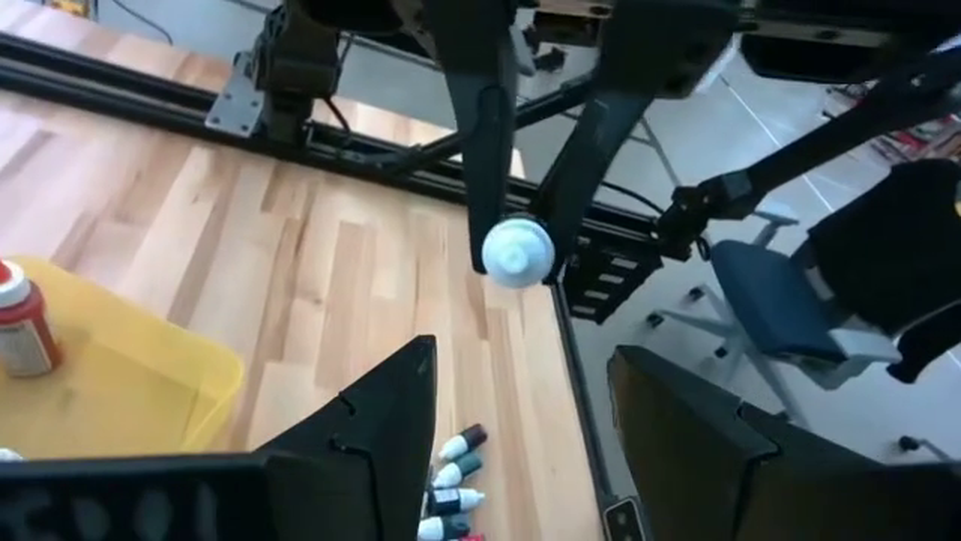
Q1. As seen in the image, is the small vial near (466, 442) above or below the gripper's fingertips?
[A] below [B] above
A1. A

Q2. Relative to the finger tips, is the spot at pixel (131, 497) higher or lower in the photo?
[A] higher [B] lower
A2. B

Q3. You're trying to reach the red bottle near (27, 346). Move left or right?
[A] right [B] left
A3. B

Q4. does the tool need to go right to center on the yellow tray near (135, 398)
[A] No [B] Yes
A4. A

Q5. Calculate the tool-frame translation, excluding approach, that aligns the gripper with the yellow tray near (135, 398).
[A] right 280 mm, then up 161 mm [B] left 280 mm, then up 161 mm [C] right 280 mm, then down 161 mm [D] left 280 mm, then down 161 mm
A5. D

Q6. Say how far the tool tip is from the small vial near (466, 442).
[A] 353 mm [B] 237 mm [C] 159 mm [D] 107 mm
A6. A

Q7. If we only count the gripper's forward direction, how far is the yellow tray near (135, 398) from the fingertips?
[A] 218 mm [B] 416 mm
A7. A

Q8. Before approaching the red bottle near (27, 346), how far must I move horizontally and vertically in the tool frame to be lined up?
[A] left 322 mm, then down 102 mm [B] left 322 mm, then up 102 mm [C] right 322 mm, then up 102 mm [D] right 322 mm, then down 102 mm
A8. A

